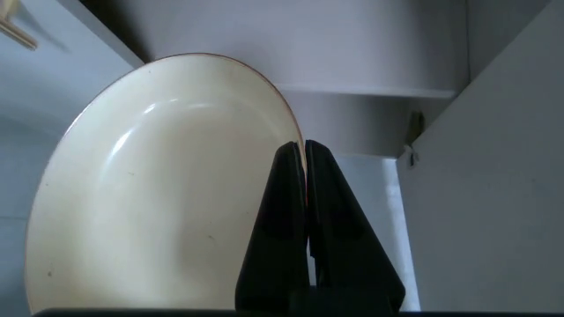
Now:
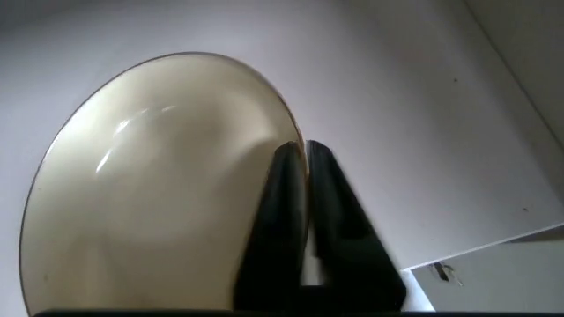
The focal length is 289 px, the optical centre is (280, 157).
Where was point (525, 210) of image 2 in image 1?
[440, 84]
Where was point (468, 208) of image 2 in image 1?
[419, 77]
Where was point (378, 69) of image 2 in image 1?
[409, 15]
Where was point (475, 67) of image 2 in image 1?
[449, 26]
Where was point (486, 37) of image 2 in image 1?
[461, 16]
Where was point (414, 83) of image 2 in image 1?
[421, 25]
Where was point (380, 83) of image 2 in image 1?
[407, 21]
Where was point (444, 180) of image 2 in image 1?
[415, 64]
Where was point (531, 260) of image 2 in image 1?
[444, 122]
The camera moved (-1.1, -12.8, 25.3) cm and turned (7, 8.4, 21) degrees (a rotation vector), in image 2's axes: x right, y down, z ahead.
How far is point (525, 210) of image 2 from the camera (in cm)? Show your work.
In image 1: (440, 84)
Lens distortion: small
Without the rotation = (440, 84) rotated by (-7, -8.4, -21) degrees = (359, 83)
Parallax in x = 359 − 525 = -166 px
Pixels from centre = 359 − 280 = 79 px
Depth = (focal length × move right − pixels from centre × move ahead) ÷ parallax = (289 × (-1.1) − 79 × 25.3) ÷ (-166) = (-317.9 − 1998.7) ÷ (-166) = -2316.6 ÷ (-166) = 14.0 cm
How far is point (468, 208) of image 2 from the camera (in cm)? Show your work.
In image 1: (419, 77)
Lens distortion: small
Without the rotation = (419, 77) rotated by (-7, -8.4, -21) degrees = (339, 83)
Parallax in x = 339 − 468 = -129 px
Pixels from centre = 339 − 280 = 59 px
Depth = (focal length × move right − pixels from centre × move ahead) ÷ parallax = (289 × (-1.1) − 59 × 25.3) ÷ (-129) = (-317.9 − 1492.7) ÷ (-129) = -1810.6 ÷ (-129) = 14.0 cm
